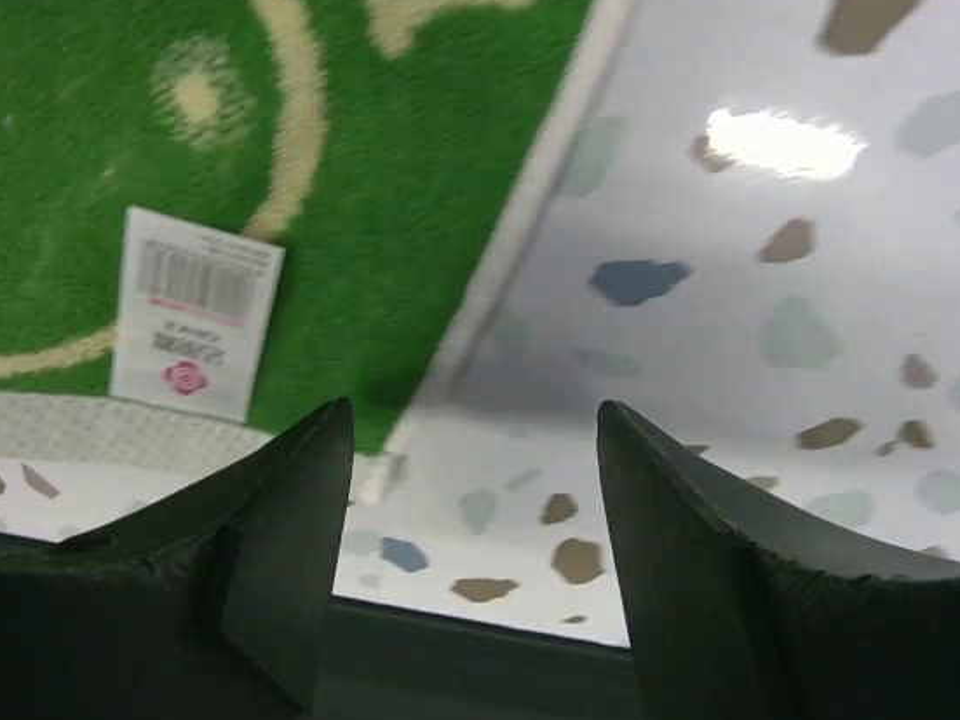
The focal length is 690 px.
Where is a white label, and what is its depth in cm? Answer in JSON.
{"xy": [197, 286], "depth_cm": 15.2}
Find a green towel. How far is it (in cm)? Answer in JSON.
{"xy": [324, 82], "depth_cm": 12.5}
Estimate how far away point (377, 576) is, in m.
0.204
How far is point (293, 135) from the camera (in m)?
0.131
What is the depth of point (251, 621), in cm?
8.4
